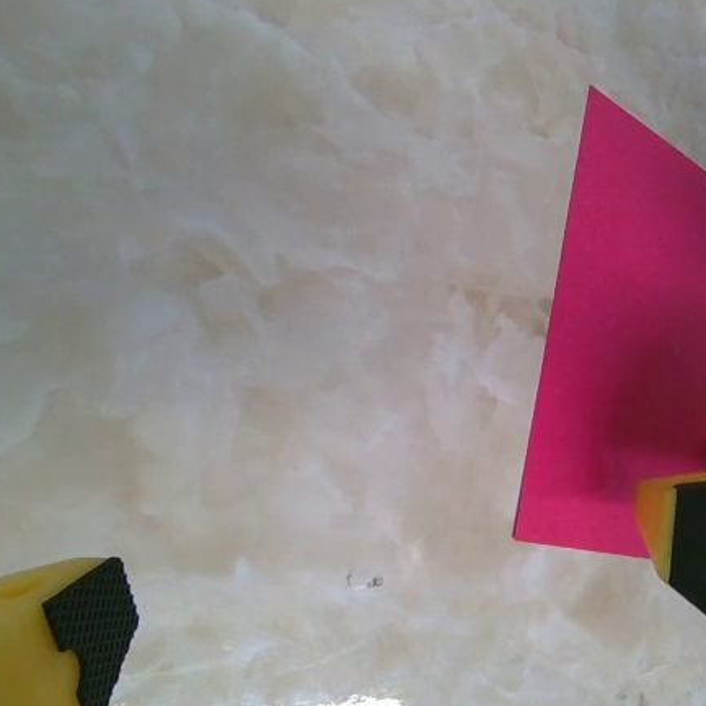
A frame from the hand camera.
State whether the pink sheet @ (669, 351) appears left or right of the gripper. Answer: right
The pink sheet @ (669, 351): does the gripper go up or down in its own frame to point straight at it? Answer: down
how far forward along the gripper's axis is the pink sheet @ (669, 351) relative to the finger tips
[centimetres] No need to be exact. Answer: 20
